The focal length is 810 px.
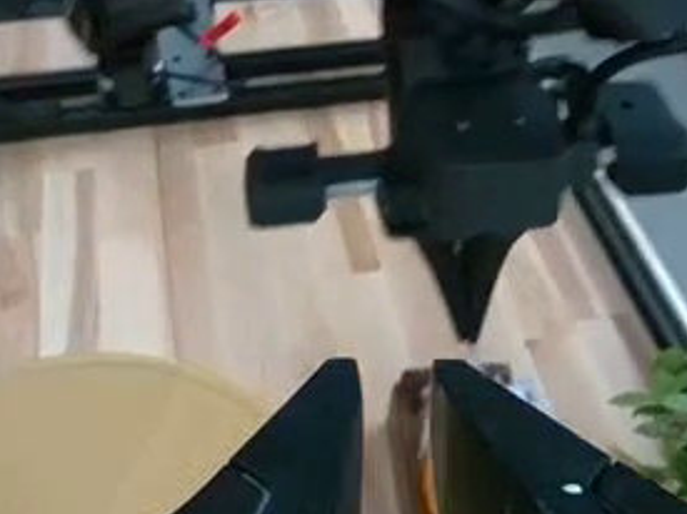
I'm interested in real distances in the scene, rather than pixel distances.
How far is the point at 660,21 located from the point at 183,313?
439 mm

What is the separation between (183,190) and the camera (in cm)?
69.6

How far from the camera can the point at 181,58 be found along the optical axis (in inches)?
29.18

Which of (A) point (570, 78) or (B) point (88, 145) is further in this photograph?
(B) point (88, 145)

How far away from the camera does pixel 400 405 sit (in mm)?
542

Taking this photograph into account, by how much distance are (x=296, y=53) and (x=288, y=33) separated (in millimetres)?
51

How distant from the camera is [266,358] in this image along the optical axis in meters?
0.591

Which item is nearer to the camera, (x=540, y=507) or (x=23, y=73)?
(x=540, y=507)

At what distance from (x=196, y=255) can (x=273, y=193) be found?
33.6 cm

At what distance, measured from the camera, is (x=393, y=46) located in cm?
31.5

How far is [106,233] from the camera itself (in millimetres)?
661

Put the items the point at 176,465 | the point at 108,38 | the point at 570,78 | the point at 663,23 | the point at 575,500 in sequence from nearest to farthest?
the point at 575,500 < the point at 663,23 < the point at 570,78 < the point at 176,465 < the point at 108,38

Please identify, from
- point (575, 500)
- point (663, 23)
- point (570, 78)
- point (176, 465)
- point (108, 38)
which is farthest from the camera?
point (108, 38)

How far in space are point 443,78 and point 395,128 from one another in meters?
0.026

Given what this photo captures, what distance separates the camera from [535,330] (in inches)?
24.36

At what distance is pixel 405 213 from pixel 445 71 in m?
0.060

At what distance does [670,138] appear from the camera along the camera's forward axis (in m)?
0.329

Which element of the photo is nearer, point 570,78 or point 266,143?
point 570,78

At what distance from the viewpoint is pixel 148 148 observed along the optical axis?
2.390 feet

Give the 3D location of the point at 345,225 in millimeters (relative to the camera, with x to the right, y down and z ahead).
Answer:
(2, -26, 679)

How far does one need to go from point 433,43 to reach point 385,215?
7.3cm

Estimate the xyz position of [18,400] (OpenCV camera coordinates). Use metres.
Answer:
(-0.225, 0.099, 0.556)

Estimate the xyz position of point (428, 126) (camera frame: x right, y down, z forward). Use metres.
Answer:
(0.030, -0.046, 0.286)
